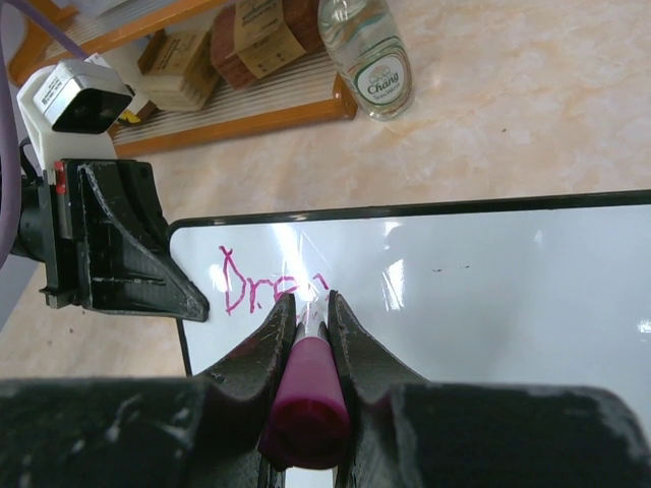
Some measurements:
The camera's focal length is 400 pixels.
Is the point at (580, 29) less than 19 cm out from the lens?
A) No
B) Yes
A)
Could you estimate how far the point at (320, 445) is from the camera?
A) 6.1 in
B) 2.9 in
B)
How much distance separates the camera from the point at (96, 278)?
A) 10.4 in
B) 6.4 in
A)
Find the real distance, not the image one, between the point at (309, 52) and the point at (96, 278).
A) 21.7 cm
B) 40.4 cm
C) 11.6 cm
B)
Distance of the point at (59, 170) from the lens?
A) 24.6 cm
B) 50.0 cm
A)
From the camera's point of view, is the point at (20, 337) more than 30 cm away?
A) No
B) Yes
B)
